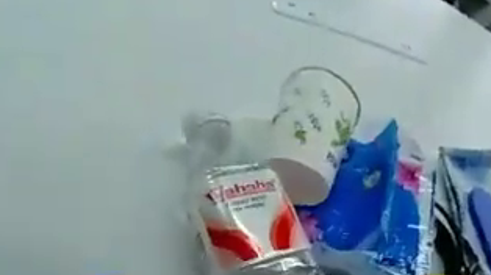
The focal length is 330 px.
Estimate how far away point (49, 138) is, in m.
0.20
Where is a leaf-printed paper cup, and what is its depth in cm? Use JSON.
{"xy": [318, 116], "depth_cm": 21.6}
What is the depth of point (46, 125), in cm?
20.4
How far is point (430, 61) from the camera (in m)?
0.53
